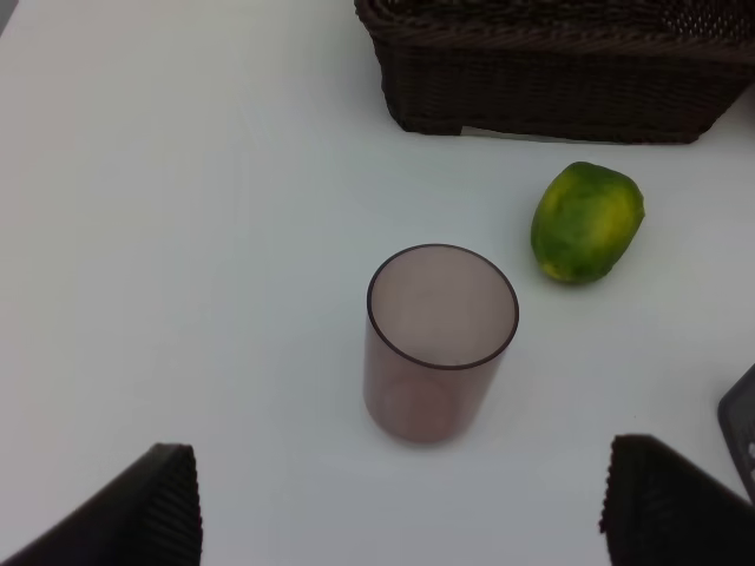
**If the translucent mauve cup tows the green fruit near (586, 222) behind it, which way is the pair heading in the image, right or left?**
left

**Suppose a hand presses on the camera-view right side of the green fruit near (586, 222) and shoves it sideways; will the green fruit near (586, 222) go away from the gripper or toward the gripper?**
toward the gripper

